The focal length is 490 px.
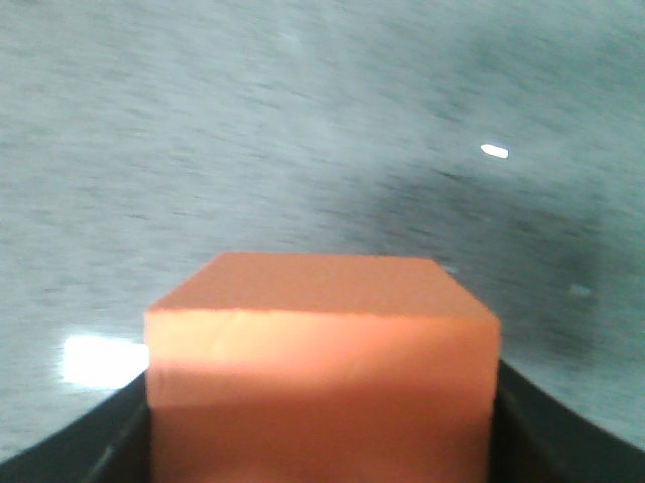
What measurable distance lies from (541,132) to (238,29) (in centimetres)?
14.0

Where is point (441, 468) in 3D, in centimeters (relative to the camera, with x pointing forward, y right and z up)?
(6.3, 1.5, -3.0)

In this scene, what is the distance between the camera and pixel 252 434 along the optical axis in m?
0.08

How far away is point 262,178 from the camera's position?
0.723 feet

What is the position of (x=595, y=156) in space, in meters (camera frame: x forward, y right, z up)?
(0.211, 0.116, 0.031)

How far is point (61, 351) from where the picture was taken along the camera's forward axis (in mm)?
223

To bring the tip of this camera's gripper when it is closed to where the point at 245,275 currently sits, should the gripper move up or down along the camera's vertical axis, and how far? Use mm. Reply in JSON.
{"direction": "up", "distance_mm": 22}

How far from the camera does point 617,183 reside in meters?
0.21

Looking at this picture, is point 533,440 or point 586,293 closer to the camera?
point 533,440

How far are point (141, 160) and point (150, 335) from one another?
16.0 centimetres

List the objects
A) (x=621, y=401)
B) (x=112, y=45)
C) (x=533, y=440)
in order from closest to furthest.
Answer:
(x=533, y=440) → (x=621, y=401) → (x=112, y=45)

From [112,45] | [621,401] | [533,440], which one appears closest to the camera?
[533,440]

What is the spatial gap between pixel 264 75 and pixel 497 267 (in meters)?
0.13

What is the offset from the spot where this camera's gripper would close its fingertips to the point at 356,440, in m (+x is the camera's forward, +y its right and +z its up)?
(-0.037, 0.003, -0.002)

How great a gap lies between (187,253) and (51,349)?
75 millimetres

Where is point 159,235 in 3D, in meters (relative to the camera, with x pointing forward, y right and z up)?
(0.222, -0.071, -0.003)

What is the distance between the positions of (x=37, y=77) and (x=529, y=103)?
8.65 inches

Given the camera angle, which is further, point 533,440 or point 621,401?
point 621,401

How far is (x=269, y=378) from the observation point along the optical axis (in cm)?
8.0

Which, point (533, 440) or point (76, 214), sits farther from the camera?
point (76, 214)

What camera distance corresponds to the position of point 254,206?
8.67 inches

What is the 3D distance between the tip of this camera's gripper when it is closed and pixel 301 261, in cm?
2.6

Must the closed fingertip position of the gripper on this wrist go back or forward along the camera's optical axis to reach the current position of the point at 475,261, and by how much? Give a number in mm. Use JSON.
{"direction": "forward", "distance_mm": 96}

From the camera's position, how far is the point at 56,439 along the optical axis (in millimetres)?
70

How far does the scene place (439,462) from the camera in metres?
0.06

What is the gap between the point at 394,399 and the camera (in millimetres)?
80

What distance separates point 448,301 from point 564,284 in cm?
14.4
